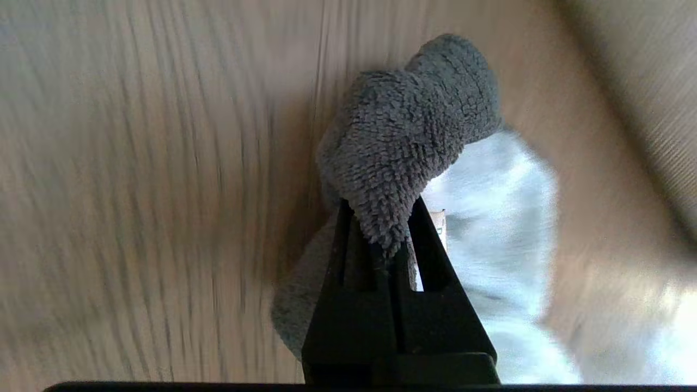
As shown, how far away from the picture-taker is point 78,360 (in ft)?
0.454

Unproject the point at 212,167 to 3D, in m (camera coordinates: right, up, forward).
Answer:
(-0.059, 0.014, 0.152)

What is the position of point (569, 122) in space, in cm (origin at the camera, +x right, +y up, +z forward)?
(17.1, 6.1, 27.1)

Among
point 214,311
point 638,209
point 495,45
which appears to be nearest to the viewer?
point 214,311

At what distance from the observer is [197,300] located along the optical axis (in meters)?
0.158

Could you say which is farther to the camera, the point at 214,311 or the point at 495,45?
the point at 495,45

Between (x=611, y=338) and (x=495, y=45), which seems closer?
(x=495, y=45)

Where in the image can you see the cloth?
(409, 124)

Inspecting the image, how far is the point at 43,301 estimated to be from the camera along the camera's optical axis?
130mm

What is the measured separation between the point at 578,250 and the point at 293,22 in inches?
11.16

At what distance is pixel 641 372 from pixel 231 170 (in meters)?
0.469

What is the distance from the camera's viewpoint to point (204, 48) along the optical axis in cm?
14.4

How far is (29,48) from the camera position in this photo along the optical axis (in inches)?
4.63

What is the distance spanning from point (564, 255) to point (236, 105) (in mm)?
274

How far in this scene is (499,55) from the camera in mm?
229

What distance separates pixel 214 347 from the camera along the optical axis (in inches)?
6.48

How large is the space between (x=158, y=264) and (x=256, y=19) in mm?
113

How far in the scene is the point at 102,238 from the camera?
0.136 metres
